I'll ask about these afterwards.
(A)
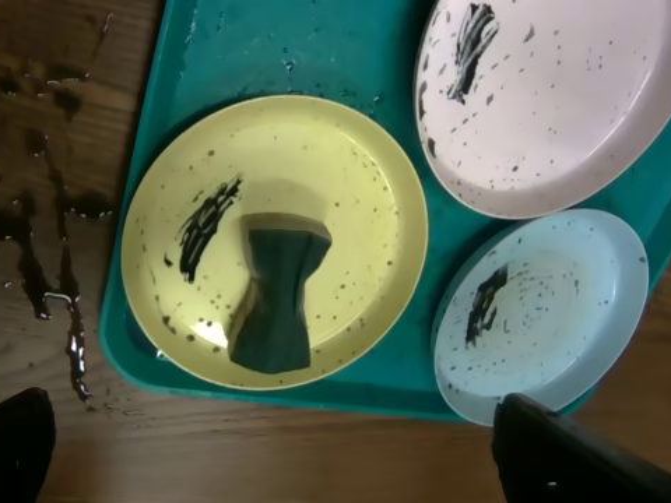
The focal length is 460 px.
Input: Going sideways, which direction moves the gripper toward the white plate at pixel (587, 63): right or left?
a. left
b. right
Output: b
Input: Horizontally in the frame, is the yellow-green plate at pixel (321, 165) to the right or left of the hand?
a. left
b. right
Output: b
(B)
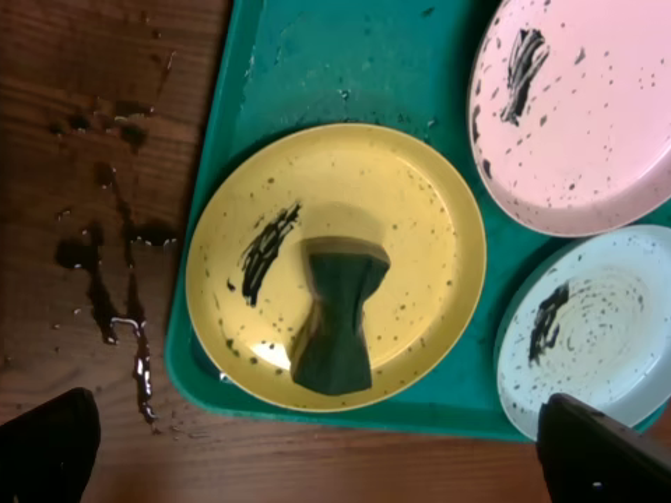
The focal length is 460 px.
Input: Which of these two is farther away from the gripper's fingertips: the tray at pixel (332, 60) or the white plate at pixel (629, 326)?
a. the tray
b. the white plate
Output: b
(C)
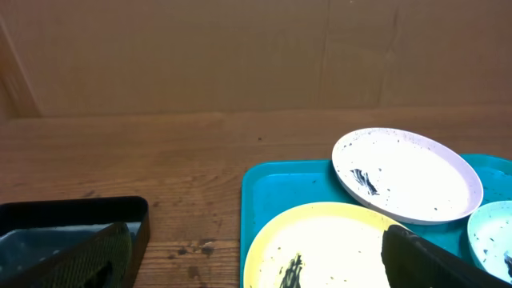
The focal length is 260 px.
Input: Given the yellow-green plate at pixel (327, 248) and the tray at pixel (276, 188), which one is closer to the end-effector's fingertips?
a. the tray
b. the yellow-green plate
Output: b
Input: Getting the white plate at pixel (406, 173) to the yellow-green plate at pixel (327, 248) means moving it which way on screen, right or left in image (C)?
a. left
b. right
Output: a
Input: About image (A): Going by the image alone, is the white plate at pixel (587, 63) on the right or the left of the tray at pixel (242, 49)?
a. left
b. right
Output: b
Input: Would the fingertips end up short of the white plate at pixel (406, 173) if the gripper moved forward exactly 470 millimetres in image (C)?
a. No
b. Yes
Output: a
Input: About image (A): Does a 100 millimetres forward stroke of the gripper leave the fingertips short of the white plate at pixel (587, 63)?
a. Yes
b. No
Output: a
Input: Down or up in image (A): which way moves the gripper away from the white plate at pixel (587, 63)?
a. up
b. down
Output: b
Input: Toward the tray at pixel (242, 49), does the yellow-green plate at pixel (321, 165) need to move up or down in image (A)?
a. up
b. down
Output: a
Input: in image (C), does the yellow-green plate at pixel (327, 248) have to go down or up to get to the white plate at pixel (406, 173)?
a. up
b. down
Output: a
